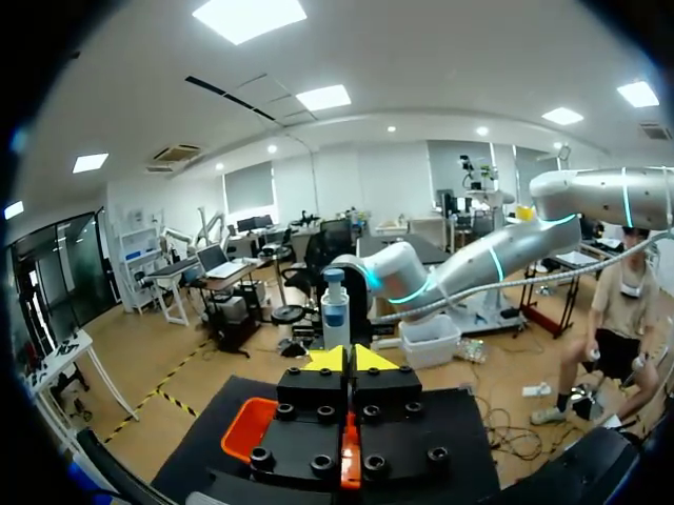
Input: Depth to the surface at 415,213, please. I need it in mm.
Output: About 4794 mm
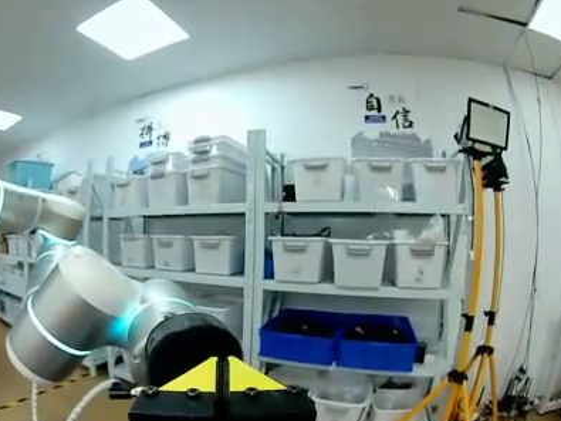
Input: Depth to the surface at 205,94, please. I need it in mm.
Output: About 2461 mm
